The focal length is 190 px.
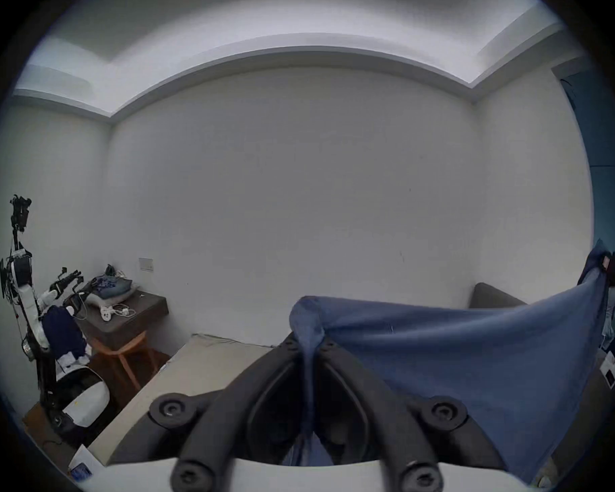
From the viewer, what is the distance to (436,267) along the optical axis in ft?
3.36

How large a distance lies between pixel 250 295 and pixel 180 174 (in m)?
0.93

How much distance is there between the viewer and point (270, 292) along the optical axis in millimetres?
1116

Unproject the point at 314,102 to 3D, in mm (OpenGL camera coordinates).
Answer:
(36, 843, -925)

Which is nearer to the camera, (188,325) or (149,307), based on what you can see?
(149,307)

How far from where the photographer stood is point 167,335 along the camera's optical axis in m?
1.25

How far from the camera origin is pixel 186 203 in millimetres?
1065

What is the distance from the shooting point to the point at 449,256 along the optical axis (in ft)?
3.30

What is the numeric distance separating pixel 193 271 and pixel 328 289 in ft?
2.93

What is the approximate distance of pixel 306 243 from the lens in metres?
1.06

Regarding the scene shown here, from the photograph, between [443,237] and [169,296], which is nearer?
[443,237]

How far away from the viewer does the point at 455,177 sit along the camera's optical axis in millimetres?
931

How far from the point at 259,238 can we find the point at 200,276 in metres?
0.51

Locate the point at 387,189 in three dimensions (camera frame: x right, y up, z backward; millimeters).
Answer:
(445, 318, -982)

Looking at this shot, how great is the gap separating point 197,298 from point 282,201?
2.898 ft

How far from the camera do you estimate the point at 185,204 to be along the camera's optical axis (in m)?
1.07

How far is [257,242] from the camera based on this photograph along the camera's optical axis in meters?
1.07

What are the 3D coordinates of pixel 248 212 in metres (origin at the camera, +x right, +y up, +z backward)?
(-0.335, 0.189, -1.051)

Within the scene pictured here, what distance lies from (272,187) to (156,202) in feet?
2.92

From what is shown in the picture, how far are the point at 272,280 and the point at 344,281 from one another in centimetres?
41.6
